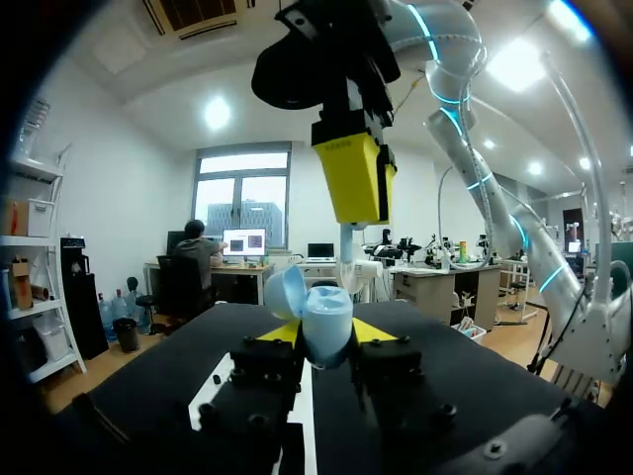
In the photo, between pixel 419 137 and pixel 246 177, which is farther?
pixel 246 177

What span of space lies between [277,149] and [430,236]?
266.7cm

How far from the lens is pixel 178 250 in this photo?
1493mm

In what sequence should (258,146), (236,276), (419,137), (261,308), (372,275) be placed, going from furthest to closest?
(258,146) > (419,137) > (236,276) > (372,275) > (261,308)

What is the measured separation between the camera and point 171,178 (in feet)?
8.179

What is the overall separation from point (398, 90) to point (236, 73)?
5.167 ft

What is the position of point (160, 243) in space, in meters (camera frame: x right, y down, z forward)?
(-2.385, 0.029, 2.314)

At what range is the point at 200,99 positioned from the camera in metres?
1.533

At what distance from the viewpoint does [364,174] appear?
0.266ft

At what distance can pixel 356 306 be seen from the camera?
67.6cm

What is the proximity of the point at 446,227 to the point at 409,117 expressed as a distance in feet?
5.960

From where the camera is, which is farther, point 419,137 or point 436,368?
point 419,137

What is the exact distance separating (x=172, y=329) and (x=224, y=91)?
250.6cm

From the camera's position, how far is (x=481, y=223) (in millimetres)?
2959

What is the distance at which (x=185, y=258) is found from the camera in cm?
141.2

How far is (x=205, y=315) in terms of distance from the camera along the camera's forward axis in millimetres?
524

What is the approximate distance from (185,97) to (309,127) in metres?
1.635

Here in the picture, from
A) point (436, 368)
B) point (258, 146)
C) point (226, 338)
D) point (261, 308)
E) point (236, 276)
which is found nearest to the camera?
point (436, 368)

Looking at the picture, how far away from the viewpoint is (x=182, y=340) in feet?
1.100

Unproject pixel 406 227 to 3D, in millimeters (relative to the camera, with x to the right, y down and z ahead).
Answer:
(1177, -215, 2862)

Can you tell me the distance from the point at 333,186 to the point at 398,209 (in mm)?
2994

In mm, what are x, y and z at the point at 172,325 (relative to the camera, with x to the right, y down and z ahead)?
(-1661, 902, 1672)

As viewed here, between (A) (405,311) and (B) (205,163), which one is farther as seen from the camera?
(B) (205,163)
